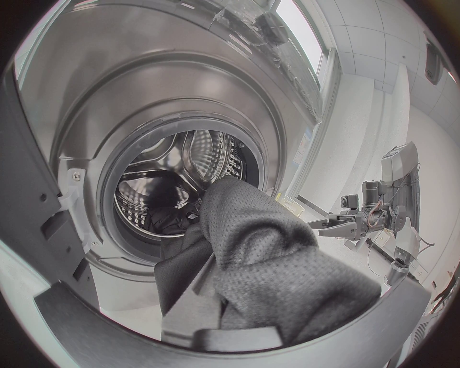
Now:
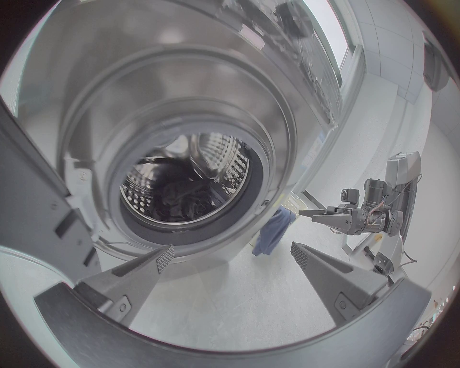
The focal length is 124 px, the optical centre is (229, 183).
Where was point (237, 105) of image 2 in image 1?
[228, 104]
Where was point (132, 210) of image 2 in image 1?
[126, 222]
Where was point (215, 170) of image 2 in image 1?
[209, 182]
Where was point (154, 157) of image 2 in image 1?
[147, 170]
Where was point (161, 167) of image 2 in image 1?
[154, 181]
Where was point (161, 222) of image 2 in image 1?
[157, 236]
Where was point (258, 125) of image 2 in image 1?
[248, 123]
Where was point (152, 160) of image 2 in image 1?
[145, 174]
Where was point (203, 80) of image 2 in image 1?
[197, 81]
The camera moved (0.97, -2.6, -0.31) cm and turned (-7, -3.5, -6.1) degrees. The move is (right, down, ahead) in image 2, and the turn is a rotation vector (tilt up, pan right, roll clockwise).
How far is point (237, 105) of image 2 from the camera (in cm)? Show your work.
Match in image 1: (228, 104)
Lens distortion: too large to triangulate
Depth ≈ 14.0 cm
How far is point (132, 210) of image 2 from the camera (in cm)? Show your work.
Match in image 1: (126, 222)
Lens distortion: too large to triangulate
Depth ≈ 22.0 cm
